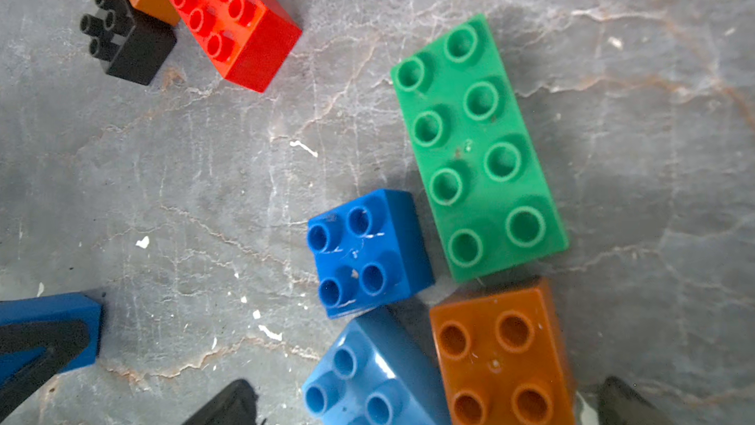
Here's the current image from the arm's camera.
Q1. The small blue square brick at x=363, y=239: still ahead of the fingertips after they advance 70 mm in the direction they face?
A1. Nope

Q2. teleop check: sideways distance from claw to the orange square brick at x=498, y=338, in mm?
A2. About 17 mm right.

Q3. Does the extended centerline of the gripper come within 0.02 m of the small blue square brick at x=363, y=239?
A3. Nope

